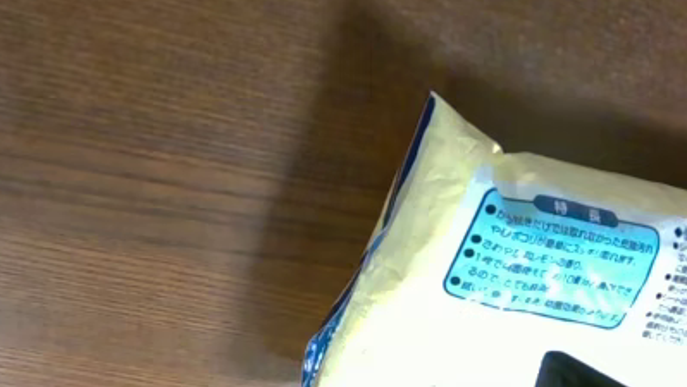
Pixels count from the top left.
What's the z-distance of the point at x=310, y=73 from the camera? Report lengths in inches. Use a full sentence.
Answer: From where the picture was taken, the point at x=310, y=73 is about 6.8 in away.
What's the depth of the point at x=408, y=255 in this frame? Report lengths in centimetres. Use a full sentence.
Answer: The depth of the point at x=408, y=255 is 16.4 cm.
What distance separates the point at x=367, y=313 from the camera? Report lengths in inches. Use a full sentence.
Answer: The range from the camera to the point at x=367, y=313 is 6.7 in.
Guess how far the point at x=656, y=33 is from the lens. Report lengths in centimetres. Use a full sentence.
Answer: The camera is separated from the point at x=656, y=33 by 19.2 cm.
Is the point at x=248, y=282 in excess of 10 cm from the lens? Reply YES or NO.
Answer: YES
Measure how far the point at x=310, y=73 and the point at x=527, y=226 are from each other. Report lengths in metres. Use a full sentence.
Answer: The vector from the point at x=310, y=73 to the point at x=527, y=226 has a length of 0.077 m.
